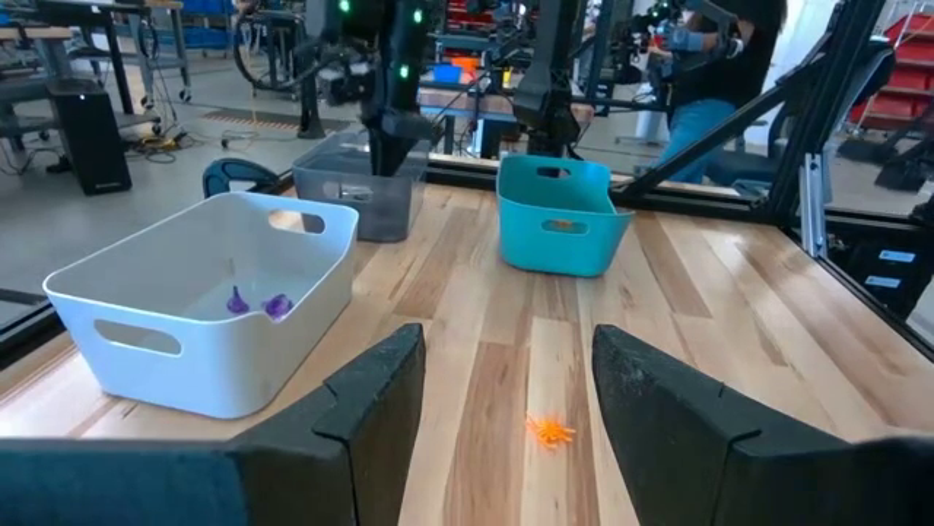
Input: In the wrist camera image, does the white bin seen at <186, 357> need to be moved right or left to be at the orange spider?
Output: right
Input: The white bin seen at <186, 357> stays where it is. Does the teal bin seen at <562, 224> need to be moved left or right to reach it?
Output: left
Input: Which way, closer to the camera or farther from it, must the teal bin seen at <562, 224> be carried to arrive at the white bin seen at <186, 357>?
Output: closer
Input: in the picture, is the white bin seen at <186, 357> down or up relative to the teal bin seen at <562, 224>?
Output: down
Input: From where the camera sits, is the teal bin seen at <562, 224> farther or closer than the orange spider?
Output: farther
Input: Should the gripper move up or down in the image if it needs to get closer to the orange spider?
Output: down
